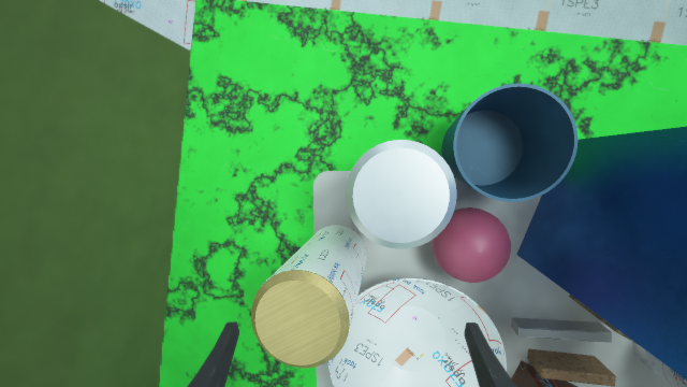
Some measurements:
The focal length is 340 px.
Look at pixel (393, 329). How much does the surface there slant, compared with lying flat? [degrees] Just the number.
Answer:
0
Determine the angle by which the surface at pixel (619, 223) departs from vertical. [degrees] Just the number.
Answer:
0
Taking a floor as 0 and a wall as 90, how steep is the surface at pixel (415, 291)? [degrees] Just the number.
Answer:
36
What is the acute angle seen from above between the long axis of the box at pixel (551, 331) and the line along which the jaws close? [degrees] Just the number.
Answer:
0
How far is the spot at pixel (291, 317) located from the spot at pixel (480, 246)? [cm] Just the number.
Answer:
13.7
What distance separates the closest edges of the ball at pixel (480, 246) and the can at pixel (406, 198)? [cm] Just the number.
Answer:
1.9
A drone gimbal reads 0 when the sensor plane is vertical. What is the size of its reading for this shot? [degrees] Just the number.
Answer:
80
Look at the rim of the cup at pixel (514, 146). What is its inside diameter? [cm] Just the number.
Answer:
6.7
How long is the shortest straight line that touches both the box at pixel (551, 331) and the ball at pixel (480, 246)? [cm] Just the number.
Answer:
5.3
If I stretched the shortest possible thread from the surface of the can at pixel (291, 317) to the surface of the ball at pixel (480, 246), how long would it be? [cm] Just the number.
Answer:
5.4
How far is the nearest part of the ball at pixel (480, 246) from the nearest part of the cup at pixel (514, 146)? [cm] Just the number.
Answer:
1.4
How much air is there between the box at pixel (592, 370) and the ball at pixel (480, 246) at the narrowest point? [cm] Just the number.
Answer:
8.3
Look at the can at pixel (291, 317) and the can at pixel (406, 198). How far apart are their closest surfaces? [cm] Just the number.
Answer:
3.0
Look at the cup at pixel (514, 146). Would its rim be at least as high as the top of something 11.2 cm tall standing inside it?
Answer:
No
